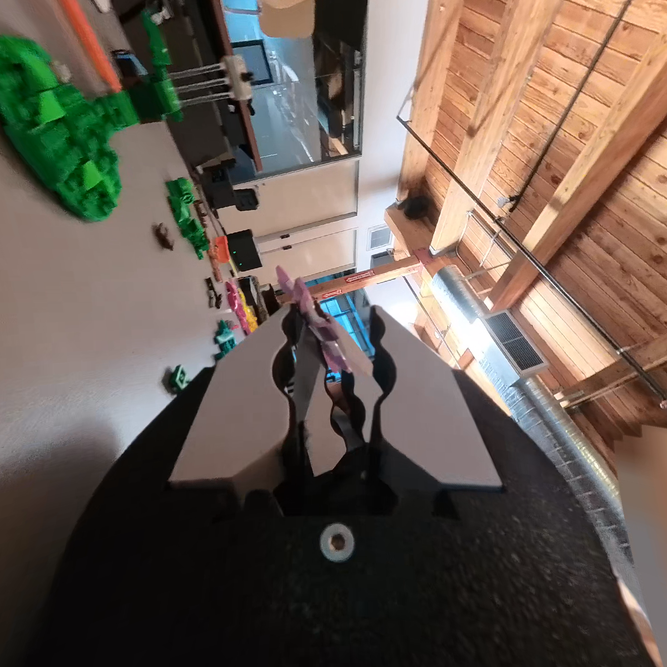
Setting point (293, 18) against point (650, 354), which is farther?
point (650, 354)

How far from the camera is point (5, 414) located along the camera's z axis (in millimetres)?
74

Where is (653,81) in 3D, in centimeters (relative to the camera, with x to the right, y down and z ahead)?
(179.6, -141.3, 166.9)

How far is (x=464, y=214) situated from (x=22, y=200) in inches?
175.68

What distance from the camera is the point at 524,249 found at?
8.407 feet

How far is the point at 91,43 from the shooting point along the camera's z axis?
0.199 meters

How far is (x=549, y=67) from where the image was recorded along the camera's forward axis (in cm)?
249.1

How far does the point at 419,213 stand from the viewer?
4784 millimetres

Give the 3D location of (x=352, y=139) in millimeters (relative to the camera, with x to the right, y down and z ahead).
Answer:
(272, -2619, 4020)

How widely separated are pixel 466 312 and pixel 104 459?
3458 mm

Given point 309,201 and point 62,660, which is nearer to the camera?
point 62,660

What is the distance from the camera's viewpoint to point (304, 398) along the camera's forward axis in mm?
168

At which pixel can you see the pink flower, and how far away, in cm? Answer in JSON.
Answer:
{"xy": [316, 328], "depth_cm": 15.0}

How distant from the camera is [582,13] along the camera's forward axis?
2178mm

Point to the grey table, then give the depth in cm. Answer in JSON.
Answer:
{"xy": [57, 328], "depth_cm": 9.9}

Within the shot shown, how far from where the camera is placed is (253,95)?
3311mm

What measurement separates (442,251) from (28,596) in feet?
15.654

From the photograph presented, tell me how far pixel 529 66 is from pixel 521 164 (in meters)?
0.763

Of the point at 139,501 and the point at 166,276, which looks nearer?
the point at 139,501

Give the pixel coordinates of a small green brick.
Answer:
(177, 379)
